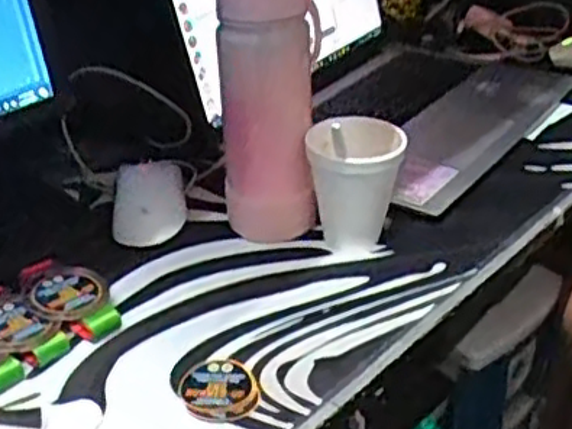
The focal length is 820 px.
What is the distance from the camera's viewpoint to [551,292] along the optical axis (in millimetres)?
864

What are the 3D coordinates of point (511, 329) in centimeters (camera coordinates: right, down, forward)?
(22.3, 11.4, 82.1)

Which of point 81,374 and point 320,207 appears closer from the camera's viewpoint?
point 81,374

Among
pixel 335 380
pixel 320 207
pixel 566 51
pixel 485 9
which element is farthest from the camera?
pixel 485 9

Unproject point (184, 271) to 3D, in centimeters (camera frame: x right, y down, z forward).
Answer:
(-8.0, 4.5, 64.6)

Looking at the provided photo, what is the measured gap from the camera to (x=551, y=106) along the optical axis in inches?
34.69

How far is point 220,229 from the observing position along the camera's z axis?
727 millimetres

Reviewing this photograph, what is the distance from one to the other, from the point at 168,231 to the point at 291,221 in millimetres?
106

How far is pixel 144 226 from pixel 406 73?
0.425 m

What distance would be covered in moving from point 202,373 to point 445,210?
27.0cm

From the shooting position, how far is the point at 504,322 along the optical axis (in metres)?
0.823

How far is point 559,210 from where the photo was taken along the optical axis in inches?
28.08

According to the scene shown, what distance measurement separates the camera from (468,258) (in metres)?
0.665

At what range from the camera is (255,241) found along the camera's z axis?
0.687 meters

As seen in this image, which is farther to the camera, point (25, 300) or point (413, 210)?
point (413, 210)

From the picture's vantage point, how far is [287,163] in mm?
673

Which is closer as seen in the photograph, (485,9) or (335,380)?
(335,380)

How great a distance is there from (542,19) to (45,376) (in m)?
0.809

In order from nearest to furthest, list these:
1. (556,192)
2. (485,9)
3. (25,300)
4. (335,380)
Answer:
(335,380) < (25,300) < (556,192) < (485,9)

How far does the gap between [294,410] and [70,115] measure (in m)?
0.396

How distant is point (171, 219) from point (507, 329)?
0.353 m

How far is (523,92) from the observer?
0.898m

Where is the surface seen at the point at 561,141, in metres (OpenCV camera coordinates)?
(0.270, -0.072, 0.816)
